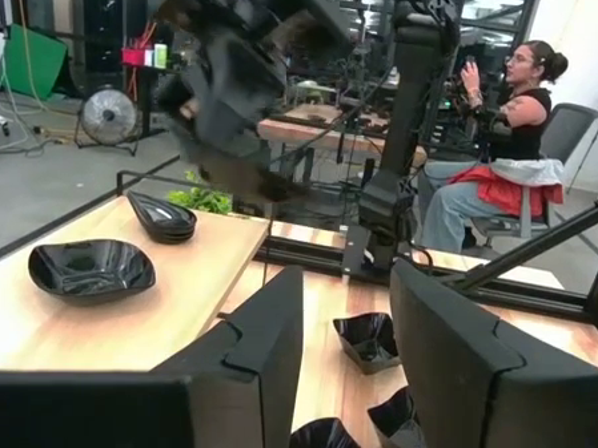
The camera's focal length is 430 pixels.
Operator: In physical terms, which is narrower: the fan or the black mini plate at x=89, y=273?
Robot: The black mini plate.
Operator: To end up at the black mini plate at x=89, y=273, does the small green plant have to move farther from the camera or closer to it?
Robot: Closer.
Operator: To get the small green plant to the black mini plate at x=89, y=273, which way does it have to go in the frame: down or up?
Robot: Down.
